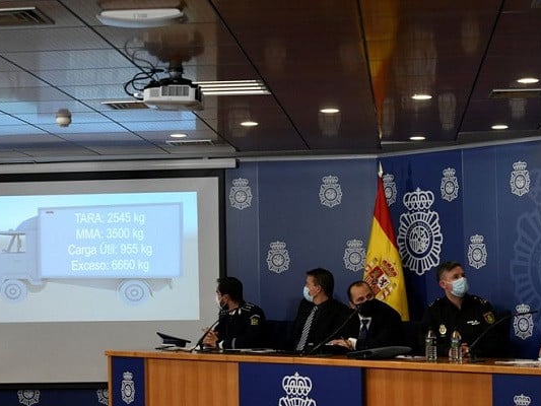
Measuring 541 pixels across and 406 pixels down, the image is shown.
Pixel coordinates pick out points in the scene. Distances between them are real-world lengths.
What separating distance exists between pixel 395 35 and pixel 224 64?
3.95 feet

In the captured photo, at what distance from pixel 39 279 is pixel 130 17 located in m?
6.61

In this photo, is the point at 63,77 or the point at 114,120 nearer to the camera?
the point at 63,77

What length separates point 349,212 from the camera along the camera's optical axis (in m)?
11.1

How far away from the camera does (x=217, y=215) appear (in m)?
11.3

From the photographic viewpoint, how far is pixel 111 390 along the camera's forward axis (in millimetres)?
8754

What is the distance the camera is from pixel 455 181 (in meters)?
10.3

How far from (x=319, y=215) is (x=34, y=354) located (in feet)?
10.5

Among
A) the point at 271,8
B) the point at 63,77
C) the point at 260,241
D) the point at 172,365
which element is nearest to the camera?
the point at 271,8

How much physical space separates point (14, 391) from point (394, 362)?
18.2 ft

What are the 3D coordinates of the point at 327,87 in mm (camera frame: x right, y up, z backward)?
(370, 749, -7368)

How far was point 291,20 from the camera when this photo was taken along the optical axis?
5550mm

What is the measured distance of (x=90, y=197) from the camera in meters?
11.5

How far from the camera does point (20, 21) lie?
5.59 metres

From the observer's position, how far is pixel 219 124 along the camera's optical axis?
911cm

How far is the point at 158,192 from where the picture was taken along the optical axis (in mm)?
11370

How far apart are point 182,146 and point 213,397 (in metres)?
3.25

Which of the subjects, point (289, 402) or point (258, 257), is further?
point (258, 257)

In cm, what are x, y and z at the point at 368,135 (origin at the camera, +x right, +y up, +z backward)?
(84, 58, -968)

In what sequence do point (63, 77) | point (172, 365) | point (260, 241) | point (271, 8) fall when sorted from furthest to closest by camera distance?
point (260, 241) > point (172, 365) > point (63, 77) > point (271, 8)

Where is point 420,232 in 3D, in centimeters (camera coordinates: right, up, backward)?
(140, -28, -1056)

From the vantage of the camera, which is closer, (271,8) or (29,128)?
(271,8)

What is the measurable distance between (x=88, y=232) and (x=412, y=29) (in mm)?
6315
